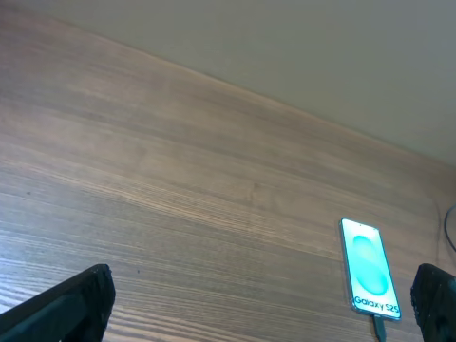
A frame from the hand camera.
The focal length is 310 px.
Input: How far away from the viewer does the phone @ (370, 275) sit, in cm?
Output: 41.8cm
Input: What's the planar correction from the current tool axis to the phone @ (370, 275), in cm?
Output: 14.2cm to the right, then 23.8cm down
